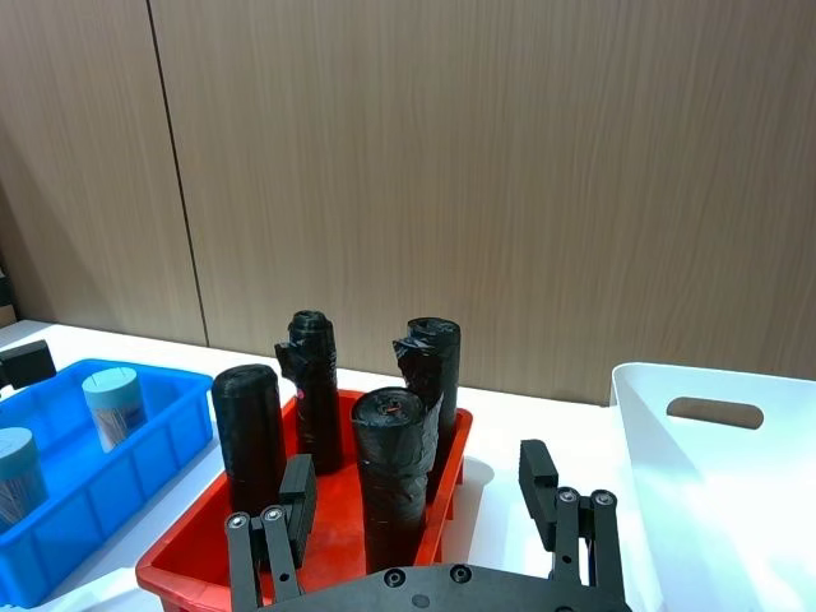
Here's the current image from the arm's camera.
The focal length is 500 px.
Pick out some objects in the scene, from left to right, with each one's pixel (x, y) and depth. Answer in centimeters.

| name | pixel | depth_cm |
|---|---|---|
| blue plastic tray | [92, 492] | 39.4 |
| red plastic tray | [188, 566] | 34.5 |
| black plastic bag roll | [245, 398] | 33.4 |
| black plastic bag roll | [309, 356] | 44.0 |
| black plastic bag roll | [395, 434] | 29.0 |
| black plastic bag roll | [429, 358] | 40.9 |
| white plastic bin | [728, 513] | 43.8 |

